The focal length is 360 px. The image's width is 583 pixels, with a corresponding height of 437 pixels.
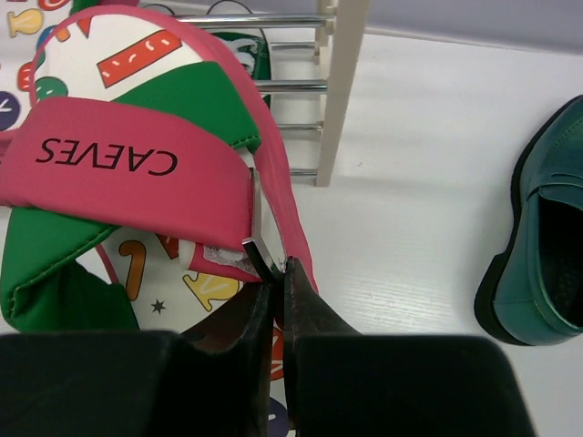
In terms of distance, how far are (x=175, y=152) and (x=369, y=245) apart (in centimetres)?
32.8

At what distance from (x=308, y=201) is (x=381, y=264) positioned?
11.1 cm

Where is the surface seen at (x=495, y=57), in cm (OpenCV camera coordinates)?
(26.9, -21.7, 47.3)

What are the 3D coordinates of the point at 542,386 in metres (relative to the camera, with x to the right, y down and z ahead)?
(0.261, 0.173, 0.372)

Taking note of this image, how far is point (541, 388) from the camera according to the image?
0.371 meters

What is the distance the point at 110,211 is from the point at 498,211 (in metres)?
0.431

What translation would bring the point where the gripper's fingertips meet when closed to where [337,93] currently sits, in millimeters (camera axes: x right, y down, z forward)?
(37, -110, 105)

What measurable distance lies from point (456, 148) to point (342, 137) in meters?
0.141

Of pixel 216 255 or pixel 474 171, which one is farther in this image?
pixel 474 171

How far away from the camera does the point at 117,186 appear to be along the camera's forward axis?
0.110 m

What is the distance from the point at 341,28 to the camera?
7.76 inches

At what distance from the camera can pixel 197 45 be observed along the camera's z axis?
0.475 ft

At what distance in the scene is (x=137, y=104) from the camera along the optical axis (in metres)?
0.132

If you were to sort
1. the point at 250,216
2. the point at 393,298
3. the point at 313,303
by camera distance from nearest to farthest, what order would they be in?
the point at 313,303
the point at 250,216
the point at 393,298

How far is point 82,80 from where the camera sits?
0.463 feet

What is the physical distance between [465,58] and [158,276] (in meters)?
0.490

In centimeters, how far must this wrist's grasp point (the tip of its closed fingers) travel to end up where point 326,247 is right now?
26.9

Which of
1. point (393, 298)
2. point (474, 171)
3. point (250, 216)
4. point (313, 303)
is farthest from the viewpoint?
point (474, 171)

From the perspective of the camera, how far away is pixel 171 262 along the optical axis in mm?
158

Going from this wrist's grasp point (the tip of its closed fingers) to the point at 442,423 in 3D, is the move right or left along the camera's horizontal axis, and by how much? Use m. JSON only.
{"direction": "right", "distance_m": 0.018}

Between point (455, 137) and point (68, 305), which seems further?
point (455, 137)

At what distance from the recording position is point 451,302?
0.395 m

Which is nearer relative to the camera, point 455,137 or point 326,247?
point 326,247

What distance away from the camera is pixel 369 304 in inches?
15.62

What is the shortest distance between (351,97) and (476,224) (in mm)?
219

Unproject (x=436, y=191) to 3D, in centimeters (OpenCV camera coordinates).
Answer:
(17.1, -3.5, 42.8)

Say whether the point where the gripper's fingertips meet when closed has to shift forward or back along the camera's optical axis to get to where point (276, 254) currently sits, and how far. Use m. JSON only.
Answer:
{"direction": "back", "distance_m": 0.018}
